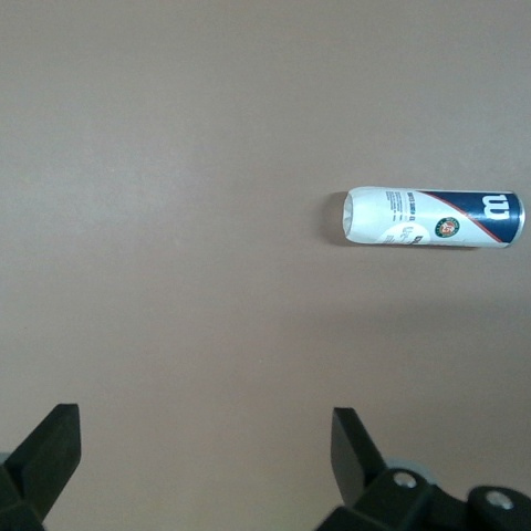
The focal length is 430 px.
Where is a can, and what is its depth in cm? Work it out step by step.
Position in the image: (388, 216)
Edges: (343, 214), (523, 221)
Apparent span = sqrt((523 - 343)^2 + (221 - 214)^2) = 180 px
Real span ≈ 22.1 cm
Depth = focal length * real span / apparent span = 430 * 22.1 / 180 = 52.8 cm
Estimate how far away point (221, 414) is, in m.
0.653
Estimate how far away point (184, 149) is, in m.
0.607
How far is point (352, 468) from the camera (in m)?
0.124
